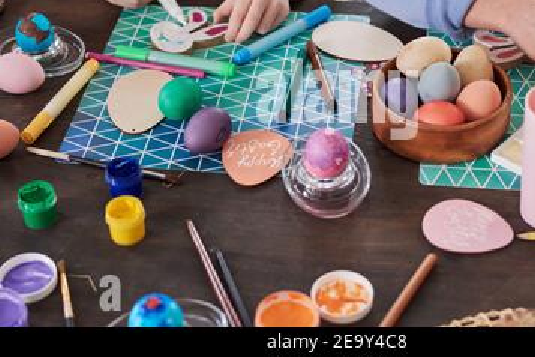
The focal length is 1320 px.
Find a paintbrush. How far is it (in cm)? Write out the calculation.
Position in the image: (98, 164)
Edge pixels: (26, 149), (179, 180)
Size in the image = √((179 - 26)² + (180 - 149)²) = 156 px
True size ≈ 16.6 cm
Depth = focal length · true size / size in the image = 1320 · 16.6 / 156 = 140.5 cm
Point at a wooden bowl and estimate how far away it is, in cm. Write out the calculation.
Position in the image: (439, 135)
Edge pixels: (372, 126), (507, 129)
Size in the image = √((507 - 372)² + (129 - 126)²) = 135 px
True size ≈ 14.5 cm
Depth = focal length · true size / size in the image = 1320 · 14.5 / 135 = 141.8 cm
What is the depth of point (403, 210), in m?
1.374
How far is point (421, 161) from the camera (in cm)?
143.0
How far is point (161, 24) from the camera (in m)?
1.635
